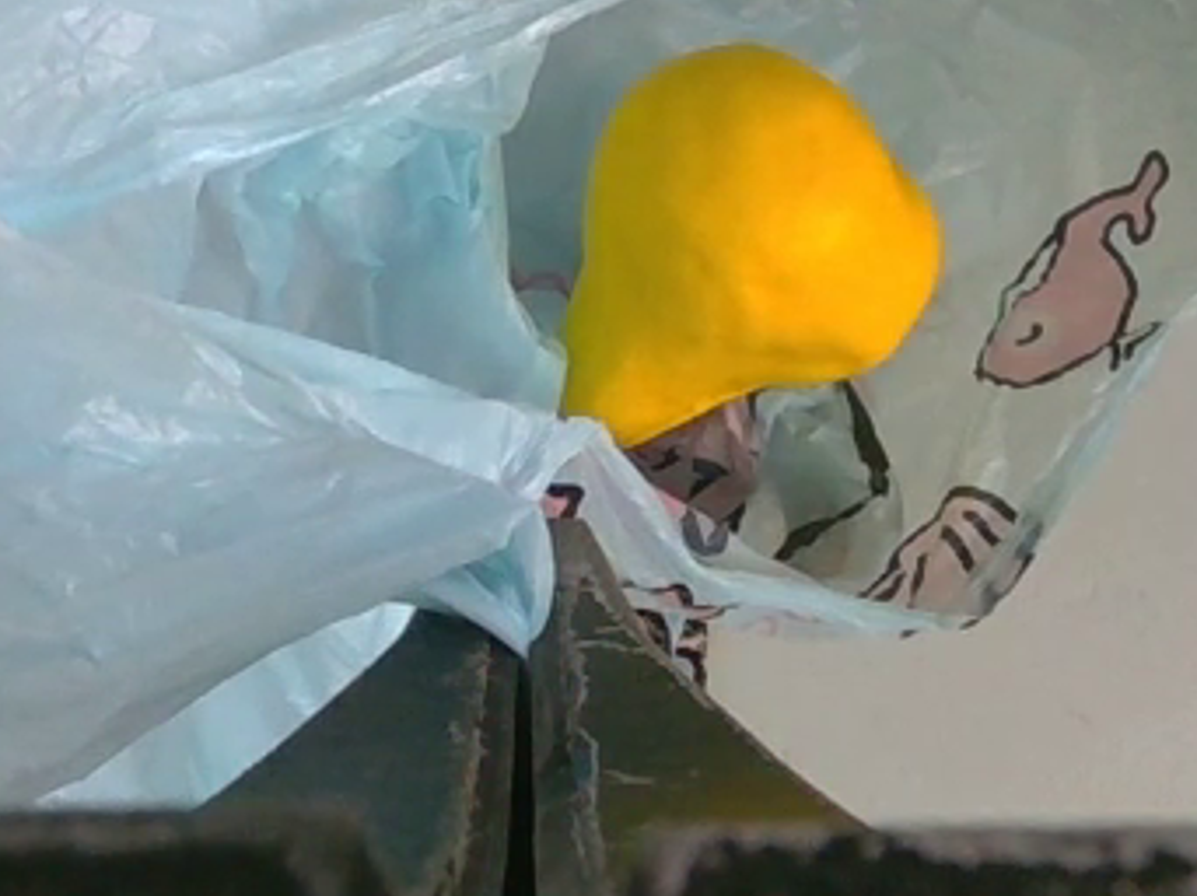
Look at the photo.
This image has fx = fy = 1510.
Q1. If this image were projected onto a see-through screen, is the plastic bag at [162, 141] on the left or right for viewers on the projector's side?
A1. Left

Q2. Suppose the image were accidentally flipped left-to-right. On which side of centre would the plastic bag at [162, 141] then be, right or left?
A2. Right

